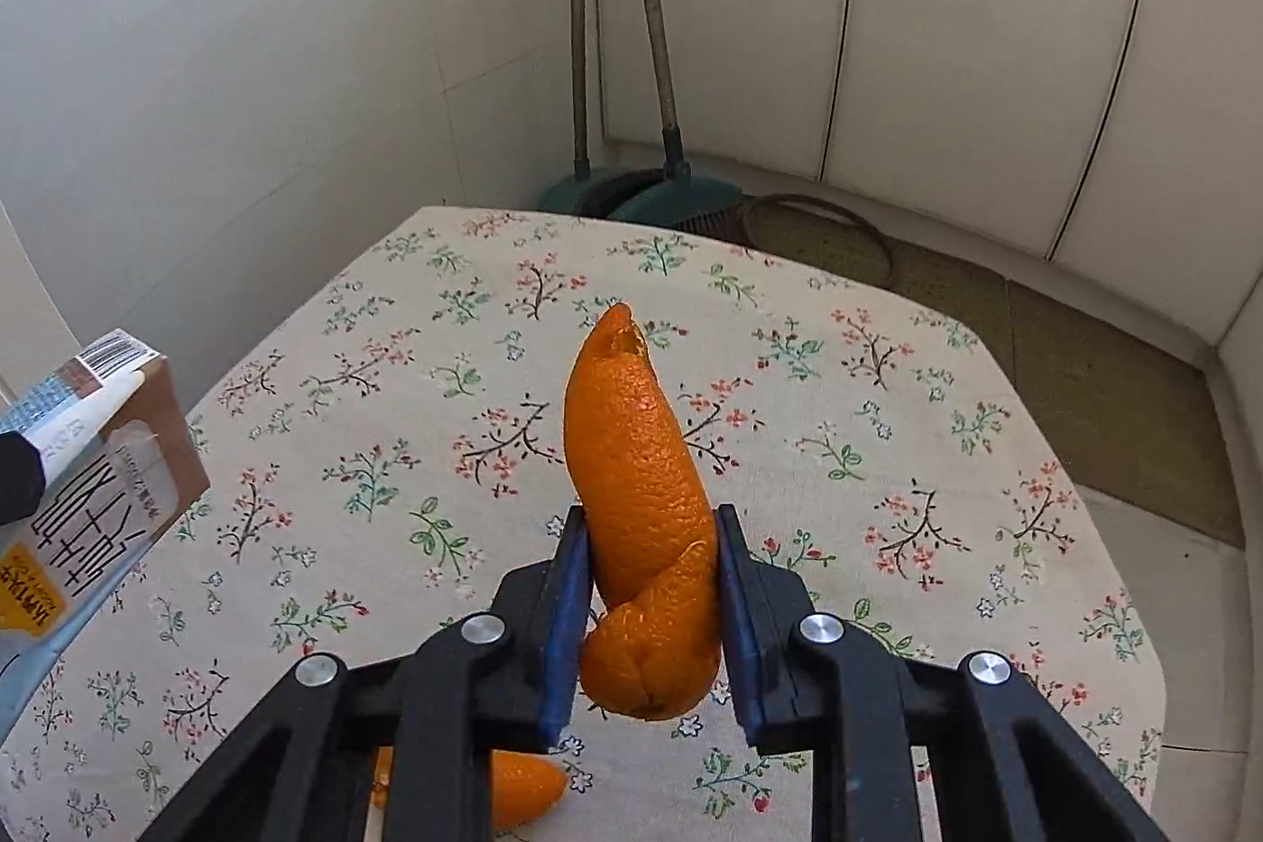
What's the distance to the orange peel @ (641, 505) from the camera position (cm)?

Roughly 11 cm from the viewpoint.

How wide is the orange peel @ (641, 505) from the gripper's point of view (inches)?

1 in, roughly.

